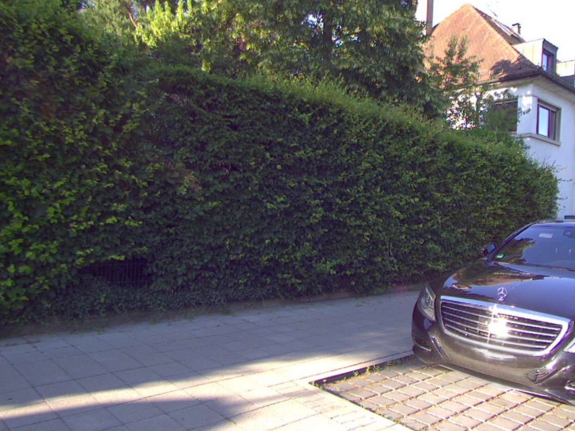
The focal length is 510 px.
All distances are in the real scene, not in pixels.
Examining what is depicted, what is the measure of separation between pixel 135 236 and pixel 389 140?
4.49m

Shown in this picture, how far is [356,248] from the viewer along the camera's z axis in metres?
8.09

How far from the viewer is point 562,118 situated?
71.8 feet

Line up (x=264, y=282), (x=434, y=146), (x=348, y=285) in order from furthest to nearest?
1. (x=434, y=146)
2. (x=348, y=285)
3. (x=264, y=282)

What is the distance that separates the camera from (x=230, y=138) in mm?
6261

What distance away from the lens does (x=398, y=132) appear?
845 cm

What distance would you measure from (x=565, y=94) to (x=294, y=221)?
19566mm

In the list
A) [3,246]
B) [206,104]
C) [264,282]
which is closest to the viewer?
[3,246]

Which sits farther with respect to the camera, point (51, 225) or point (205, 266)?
point (205, 266)

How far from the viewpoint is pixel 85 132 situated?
17.0 ft

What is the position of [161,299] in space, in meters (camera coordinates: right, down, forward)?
(-1.49, 0.95, 6.01)

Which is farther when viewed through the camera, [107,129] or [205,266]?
[205,266]

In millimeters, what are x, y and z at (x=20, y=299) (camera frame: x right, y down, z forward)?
(-2552, 768, 4859)

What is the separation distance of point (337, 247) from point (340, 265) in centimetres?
55

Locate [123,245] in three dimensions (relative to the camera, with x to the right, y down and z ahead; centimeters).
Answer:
(-178, 31, 552)

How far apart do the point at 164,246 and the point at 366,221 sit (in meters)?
3.35

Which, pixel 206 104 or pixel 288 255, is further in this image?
pixel 288 255

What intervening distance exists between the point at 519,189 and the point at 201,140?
8.32 m

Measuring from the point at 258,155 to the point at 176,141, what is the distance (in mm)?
1119

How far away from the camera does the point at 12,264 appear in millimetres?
4848

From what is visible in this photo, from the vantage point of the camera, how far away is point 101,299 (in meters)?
5.49

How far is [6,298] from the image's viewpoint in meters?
4.89

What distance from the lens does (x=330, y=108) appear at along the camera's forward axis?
23.8ft
